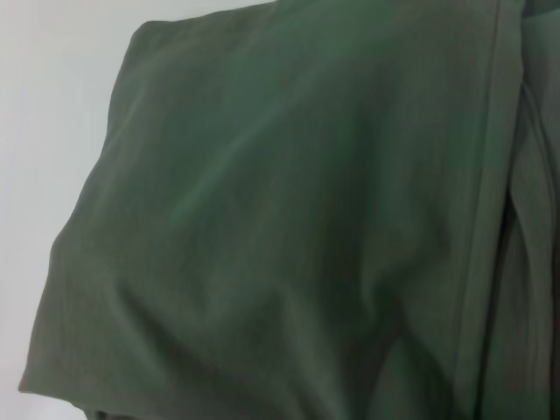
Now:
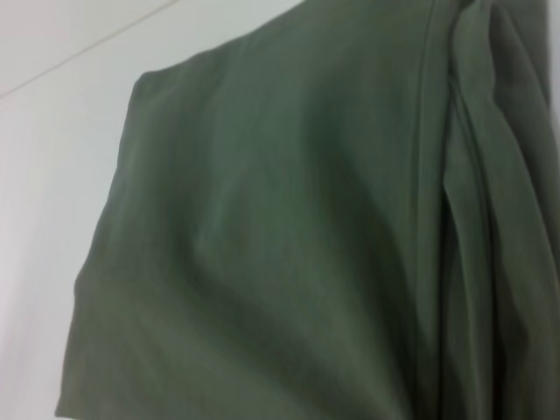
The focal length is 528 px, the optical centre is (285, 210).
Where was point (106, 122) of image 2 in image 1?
[85, 73]
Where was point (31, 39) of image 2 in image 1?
out of view
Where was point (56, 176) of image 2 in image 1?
[18, 126]
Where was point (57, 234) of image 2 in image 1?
[18, 197]
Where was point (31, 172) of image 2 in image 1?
out of view
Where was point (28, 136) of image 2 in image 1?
out of view
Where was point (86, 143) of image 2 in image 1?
[58, 93]
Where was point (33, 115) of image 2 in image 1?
out of view
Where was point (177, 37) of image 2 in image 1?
out of view
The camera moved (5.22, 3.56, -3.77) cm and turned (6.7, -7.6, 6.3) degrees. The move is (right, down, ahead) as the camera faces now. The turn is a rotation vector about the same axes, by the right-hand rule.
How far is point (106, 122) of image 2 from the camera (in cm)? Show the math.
Match in image 1: (85, 73)
Lens distortion: small
Corrected for the turn = (85, 73) rotated by (-6.7, 7.6, -6.3) degrees = (155, 159)
Parallax in x = 155 − 106 = 49 px
Pixels from centre = 155 − 285 = -130 px
Depth = (focal length × move right − pixels from centre × move ahead) ÷ parallax = (528 × 5.22 − (-130) × (-3.77)) ÷ 49 = (2756.16 − 490.1) ÷ 49 = 2266.06 ÷ 49 = 46.2 cm
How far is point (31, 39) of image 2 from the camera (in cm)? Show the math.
Match in image 1: out of view, so can't triangulate
Depth by eye ≈ 62.4 cm
